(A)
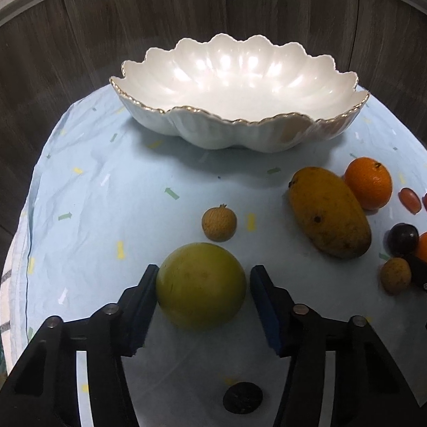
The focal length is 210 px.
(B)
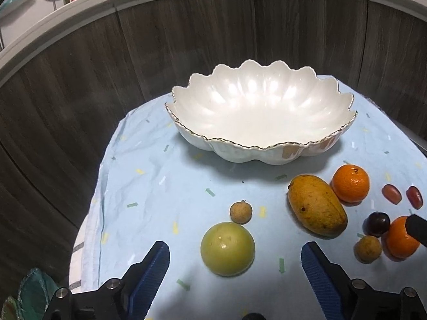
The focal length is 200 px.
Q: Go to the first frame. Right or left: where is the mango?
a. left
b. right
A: b
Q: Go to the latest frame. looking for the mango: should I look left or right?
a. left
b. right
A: b
